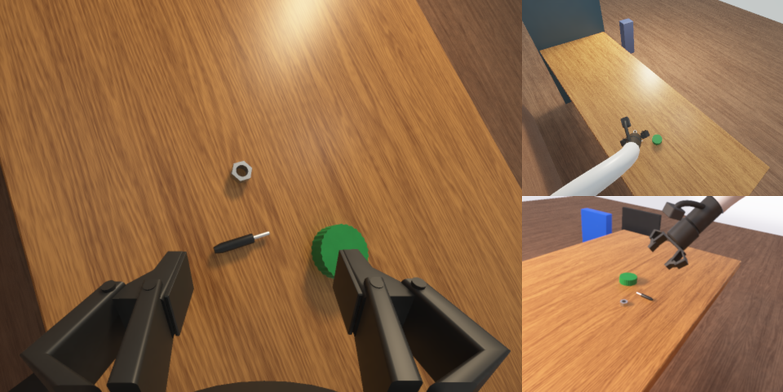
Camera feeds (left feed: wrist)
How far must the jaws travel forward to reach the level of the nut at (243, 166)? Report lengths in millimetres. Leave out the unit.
151
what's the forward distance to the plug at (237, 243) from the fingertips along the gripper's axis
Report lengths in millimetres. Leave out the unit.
95
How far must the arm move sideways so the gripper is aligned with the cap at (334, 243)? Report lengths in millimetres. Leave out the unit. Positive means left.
-73
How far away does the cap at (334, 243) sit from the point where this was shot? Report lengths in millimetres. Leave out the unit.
242
